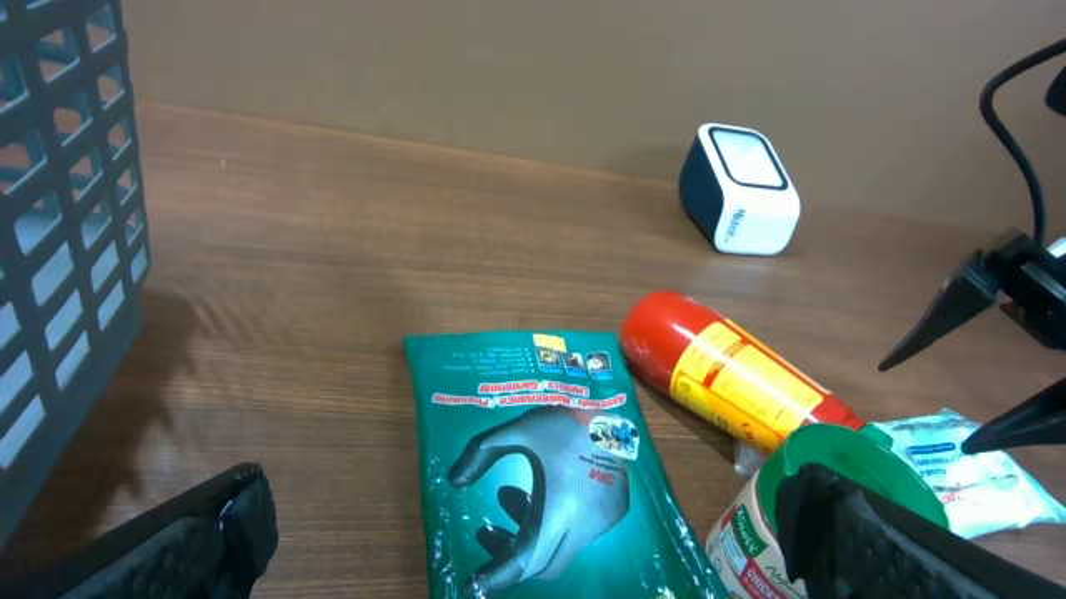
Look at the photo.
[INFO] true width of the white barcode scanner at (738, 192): 11 centimetres
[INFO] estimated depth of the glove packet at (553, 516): 25 centimetres
